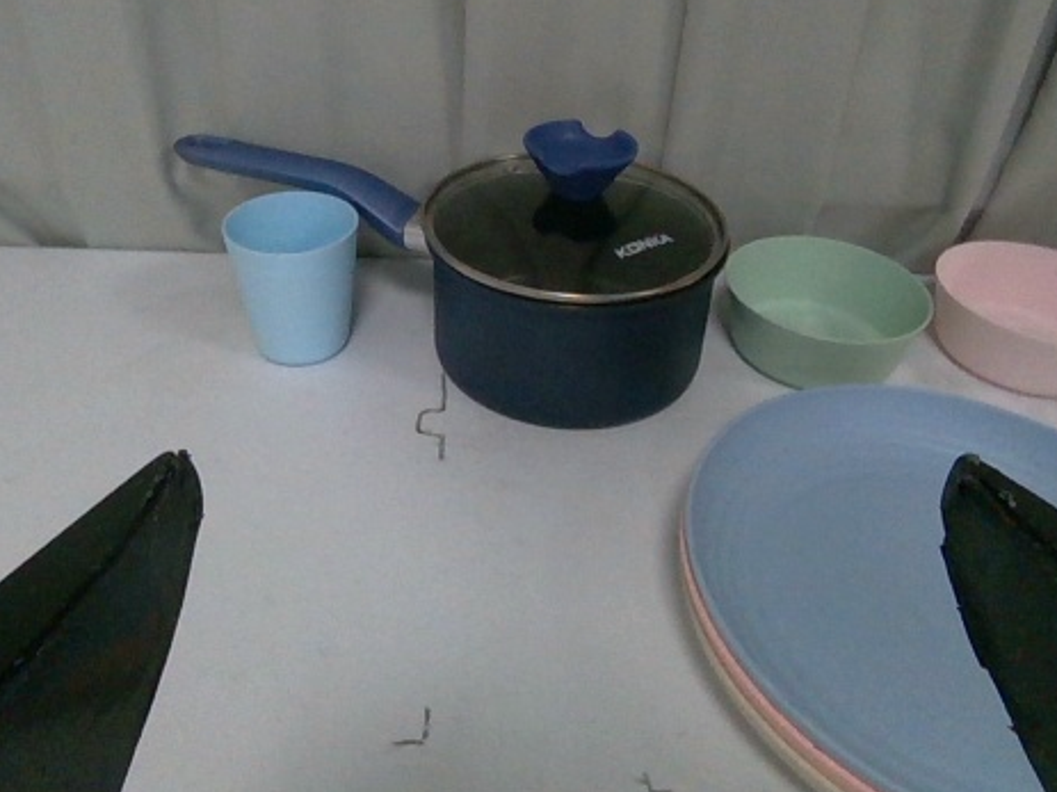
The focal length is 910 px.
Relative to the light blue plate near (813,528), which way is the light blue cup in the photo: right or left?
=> left
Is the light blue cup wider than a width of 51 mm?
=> Yes
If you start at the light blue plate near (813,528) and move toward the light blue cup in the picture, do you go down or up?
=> up
